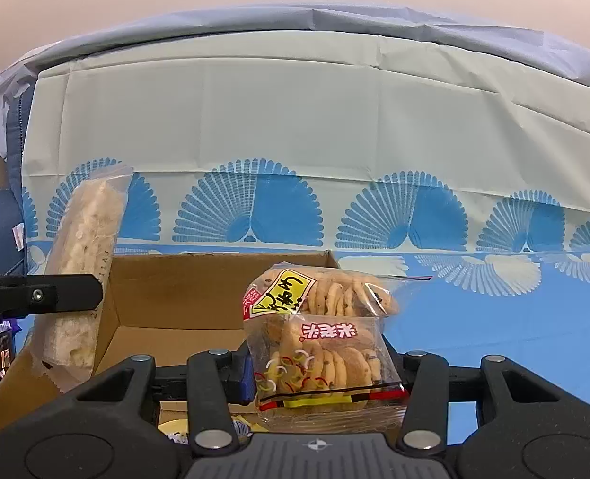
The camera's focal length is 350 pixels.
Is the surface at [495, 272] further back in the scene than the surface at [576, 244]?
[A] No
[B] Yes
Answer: A
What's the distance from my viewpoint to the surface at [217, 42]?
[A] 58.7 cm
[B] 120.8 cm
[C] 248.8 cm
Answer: A
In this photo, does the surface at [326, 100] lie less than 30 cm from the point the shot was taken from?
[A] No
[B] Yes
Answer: A
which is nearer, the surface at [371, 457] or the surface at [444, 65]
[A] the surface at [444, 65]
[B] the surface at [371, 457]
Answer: B
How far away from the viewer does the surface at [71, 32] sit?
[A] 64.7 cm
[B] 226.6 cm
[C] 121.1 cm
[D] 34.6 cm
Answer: A
